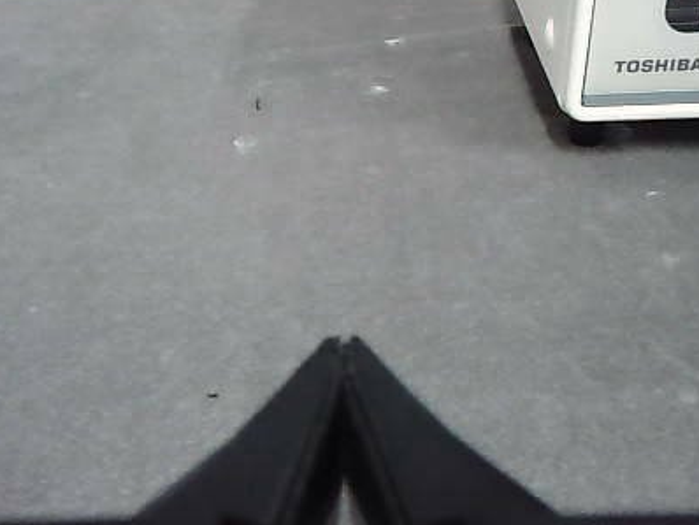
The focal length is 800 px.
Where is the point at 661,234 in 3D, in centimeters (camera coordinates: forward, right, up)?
(35.9, 13.9, 1.3)

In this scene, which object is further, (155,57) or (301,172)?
(155,57)

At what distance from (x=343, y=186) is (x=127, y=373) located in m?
0.151

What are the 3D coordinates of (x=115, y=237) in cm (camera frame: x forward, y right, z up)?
(37.6, -11.1, 1.2)

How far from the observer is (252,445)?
0.312 ft

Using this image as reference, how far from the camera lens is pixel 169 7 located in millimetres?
637

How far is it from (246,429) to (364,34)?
50.6 cm

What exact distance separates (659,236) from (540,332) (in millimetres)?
88

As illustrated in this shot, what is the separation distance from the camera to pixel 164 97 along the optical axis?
1.637ft

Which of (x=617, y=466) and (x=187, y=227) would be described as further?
(x=187, y=227)

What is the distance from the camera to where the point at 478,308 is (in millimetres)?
325

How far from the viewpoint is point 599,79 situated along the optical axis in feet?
1.267

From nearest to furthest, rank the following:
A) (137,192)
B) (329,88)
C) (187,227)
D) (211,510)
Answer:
(211,510), (187,227), (137,192), (329,88)

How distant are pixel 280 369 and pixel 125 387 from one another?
5.7 centimetres

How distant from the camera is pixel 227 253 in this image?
363 mm

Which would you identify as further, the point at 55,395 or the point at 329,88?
the point at 329,88

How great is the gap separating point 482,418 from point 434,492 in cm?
20.1

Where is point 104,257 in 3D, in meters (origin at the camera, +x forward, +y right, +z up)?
(0.364, -0.112, 0.003)

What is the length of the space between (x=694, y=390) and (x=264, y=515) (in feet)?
0.797

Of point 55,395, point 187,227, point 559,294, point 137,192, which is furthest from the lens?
point 137,192

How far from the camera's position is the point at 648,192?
1.271 feet

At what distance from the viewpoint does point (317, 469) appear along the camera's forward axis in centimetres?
9.7

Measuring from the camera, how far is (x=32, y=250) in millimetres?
371
